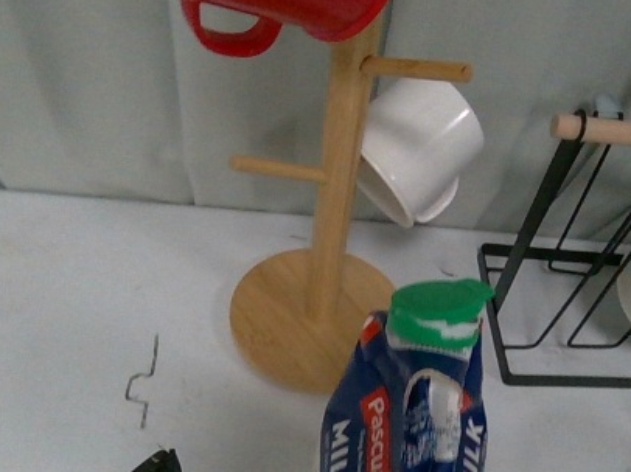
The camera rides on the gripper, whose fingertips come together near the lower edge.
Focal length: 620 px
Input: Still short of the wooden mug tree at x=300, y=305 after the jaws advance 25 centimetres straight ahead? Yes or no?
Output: Yes.
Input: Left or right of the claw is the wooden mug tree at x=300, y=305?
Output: Left.
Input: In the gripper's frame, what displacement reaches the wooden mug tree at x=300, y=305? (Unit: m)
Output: 0.056 metres to the left, 0.139 metres down, 0.315 metres forward.
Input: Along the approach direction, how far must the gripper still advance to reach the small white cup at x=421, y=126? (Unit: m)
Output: 0.277 metres.
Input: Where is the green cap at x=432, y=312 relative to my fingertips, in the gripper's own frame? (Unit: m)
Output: 0.012 metres to the right, 0.026 metres down, 0.096 metres forward.
